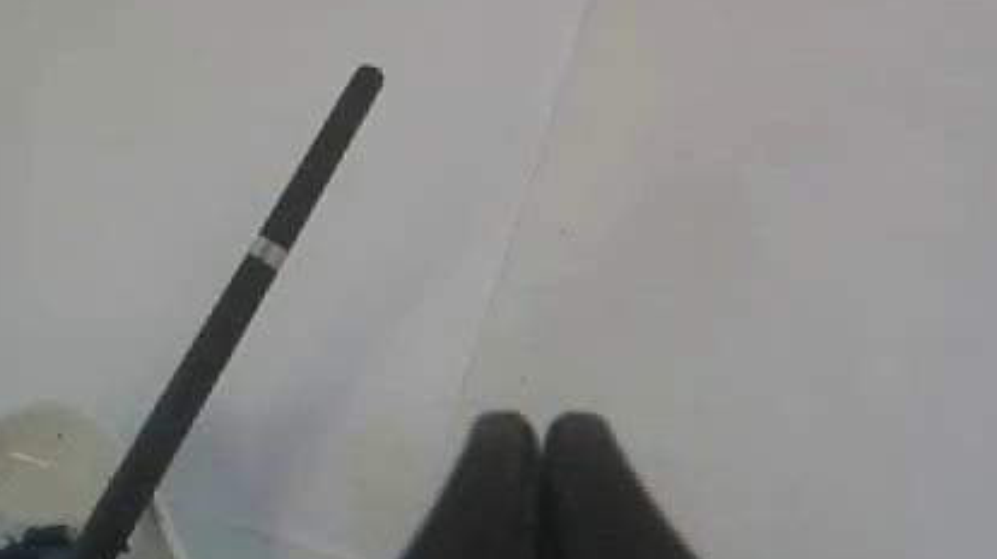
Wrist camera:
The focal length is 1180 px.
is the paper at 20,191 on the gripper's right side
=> nope
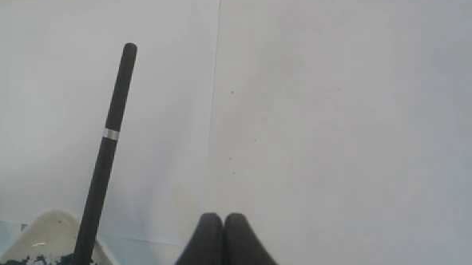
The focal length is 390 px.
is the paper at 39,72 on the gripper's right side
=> nope
